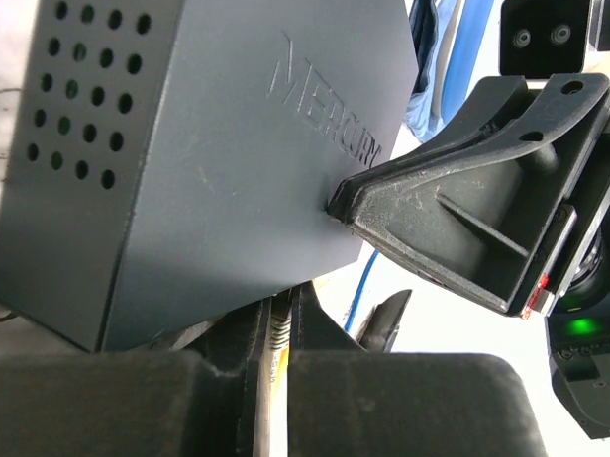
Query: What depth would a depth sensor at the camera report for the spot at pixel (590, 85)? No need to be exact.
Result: about 148 millimetres
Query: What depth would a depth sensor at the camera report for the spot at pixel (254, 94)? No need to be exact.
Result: about 66 millimetres
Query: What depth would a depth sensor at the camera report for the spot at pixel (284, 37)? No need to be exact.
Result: about 68 millimetres
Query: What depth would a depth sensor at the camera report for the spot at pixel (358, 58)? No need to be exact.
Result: about 107 millimetres
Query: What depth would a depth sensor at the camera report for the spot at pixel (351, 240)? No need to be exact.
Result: about 162 millimetres
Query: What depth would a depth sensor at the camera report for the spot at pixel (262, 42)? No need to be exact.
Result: about 63 millimetres
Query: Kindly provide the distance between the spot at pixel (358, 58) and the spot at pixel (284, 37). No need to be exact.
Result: about 46 millimetres
